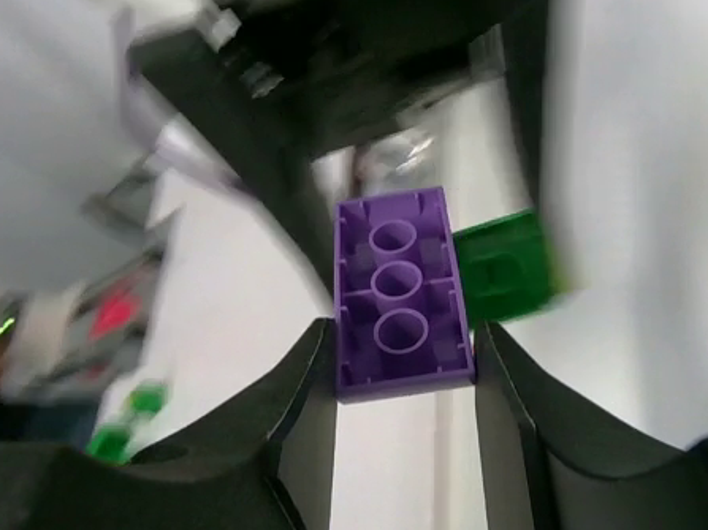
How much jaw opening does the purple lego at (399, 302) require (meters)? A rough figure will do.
The true width of the purple lego at (399, 302) is 0.03 m.
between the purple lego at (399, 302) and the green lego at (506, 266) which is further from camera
For the purple lego at (399, 302) versus the green lego at (506, 266), the deeper object is the green lego.
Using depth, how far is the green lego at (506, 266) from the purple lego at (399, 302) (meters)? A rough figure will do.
The Euclidean distance from the green lego at (506, 266) to the purple lego at (399, 302) measures 0.06 m.
